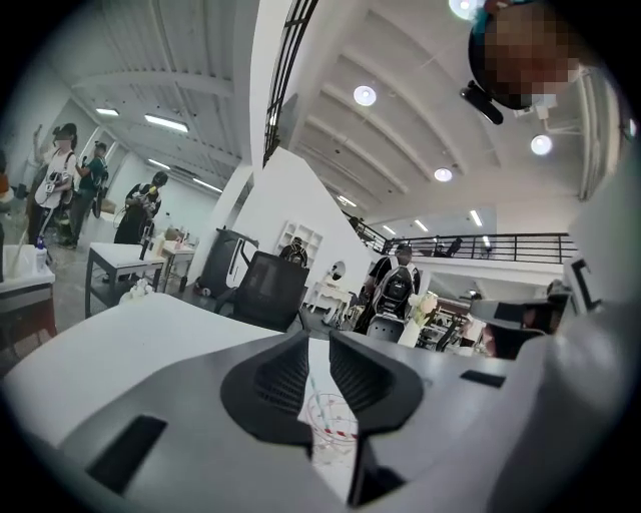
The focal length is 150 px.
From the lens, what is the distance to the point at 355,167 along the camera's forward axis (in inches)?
280.19

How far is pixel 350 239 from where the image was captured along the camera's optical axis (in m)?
4.75

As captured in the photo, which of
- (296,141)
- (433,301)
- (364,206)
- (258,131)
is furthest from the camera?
(364,206)

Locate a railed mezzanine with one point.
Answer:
[501, 246]

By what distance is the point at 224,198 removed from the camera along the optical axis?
2.56 meters

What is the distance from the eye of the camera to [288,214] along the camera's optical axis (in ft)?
12.78

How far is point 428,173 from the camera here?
18.034 feet

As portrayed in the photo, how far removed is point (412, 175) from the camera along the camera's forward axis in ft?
20.24

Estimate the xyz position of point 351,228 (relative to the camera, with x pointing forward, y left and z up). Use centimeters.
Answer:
(475.5, -99.7, 85.9)

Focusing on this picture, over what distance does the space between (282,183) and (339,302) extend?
12.409 feet

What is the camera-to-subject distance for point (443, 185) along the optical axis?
5426 mm

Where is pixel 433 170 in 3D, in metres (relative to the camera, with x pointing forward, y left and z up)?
(5.307, -5.047, 3.792)

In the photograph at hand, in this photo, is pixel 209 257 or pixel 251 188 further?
pixel 251 188

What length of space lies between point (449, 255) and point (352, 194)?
6.94 meters

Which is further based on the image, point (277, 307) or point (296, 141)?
point (296, 141)

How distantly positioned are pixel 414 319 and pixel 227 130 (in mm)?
3708

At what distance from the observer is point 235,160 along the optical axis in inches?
117.60

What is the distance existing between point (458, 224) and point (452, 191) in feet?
7.82
